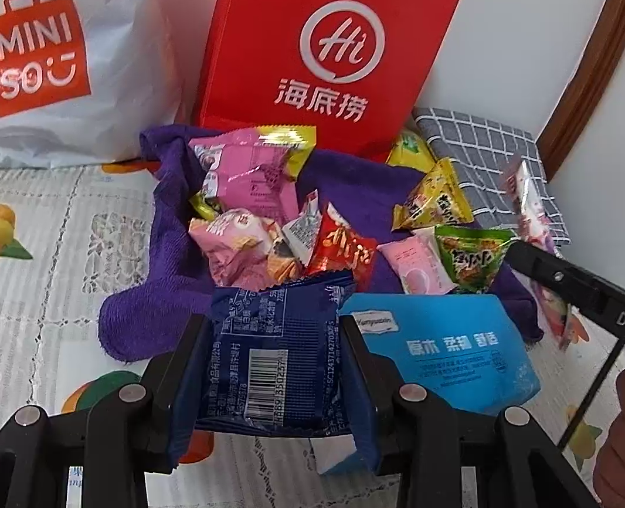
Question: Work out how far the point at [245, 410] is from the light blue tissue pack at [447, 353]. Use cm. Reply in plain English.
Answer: approx 13.0 centimetres

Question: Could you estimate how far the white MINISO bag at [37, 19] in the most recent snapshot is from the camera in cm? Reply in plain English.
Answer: Looks like 16.1 centimetres.

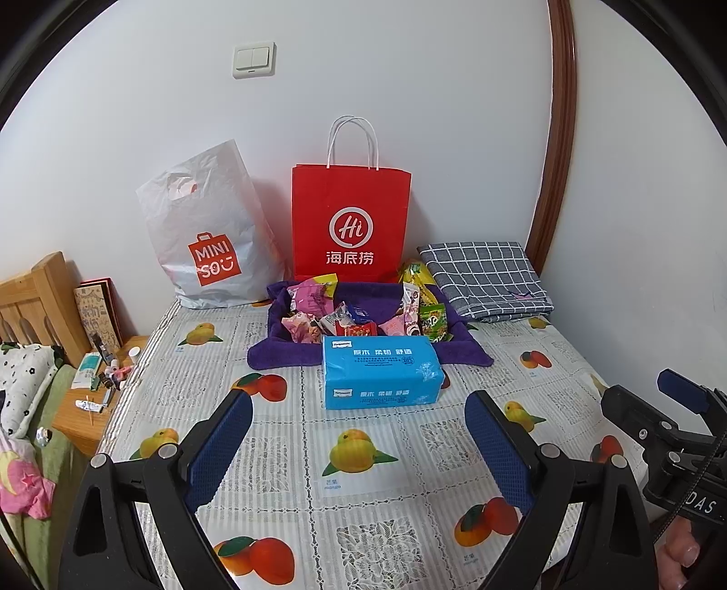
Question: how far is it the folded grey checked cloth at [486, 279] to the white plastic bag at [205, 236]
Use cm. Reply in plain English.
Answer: It's about 62.8 centimetres.

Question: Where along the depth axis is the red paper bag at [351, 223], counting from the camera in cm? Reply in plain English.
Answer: Somewhere near 51.6 centimetres.

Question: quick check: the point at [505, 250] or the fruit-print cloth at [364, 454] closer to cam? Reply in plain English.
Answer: It looks like the fruit-print cloth at [364, 454] is nearer.

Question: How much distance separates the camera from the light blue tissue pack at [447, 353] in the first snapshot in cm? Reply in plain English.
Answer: 18.7 centimetres from the camera.

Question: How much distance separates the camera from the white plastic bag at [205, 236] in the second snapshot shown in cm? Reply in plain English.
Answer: It's 43.8 centimetres away.

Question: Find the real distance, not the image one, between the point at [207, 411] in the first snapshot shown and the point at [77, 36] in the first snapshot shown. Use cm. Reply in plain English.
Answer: Roughly 26.4 centimetres.

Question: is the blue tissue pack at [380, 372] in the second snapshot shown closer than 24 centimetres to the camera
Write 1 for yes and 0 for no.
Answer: 0

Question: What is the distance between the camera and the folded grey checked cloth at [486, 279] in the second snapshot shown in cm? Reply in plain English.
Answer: Depth: 63.5 centimetres.

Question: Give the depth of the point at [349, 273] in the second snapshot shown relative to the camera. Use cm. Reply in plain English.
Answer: The depth is 57.9 centimetres.

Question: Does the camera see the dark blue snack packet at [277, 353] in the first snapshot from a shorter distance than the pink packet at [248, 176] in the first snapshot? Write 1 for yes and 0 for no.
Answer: 1

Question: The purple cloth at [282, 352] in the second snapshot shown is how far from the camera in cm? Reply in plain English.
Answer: About 39.9 centimetres from the camera.

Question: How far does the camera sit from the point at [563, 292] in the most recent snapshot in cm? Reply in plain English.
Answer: The camera is 65.2 centimetres from the point at [563, 292] in the most recent snapshot.

